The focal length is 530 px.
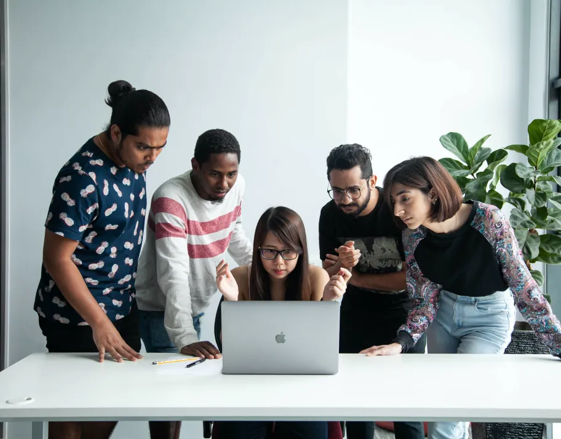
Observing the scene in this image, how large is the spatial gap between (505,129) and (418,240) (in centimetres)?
208

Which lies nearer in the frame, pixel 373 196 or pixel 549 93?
pixel 373 196

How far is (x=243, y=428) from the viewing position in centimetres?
177

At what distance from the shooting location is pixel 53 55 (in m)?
3.15

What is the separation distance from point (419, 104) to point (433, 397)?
2.63 m

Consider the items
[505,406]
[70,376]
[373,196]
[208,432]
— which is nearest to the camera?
[505,406]

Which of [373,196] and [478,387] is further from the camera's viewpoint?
[373,196]

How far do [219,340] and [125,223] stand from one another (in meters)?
0.61

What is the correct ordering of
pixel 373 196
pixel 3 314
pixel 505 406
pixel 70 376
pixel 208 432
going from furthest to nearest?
pixel 3 314, pixel 373 196, pixel 208 432, pixel 70 376, pixel 505 406

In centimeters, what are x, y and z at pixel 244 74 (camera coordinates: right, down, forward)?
(-22, -89, 322)

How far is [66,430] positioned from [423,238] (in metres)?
1.42

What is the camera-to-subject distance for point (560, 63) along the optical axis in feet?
11.6

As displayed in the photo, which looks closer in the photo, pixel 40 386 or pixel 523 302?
pixel 40 386

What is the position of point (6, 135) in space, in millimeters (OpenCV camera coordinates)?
(-1624, -498, 3115)

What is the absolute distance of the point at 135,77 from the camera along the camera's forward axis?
126 inches

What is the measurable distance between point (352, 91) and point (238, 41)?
869 mm

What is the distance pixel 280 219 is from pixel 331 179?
34 centimetres

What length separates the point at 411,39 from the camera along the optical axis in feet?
11.9

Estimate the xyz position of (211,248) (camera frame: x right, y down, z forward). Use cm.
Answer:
(-30, 13, 227)

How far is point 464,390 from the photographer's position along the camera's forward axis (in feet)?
4.84

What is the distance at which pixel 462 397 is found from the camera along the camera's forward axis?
1.41m

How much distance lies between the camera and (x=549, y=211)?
266cm

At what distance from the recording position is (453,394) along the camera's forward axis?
1441 millimetres
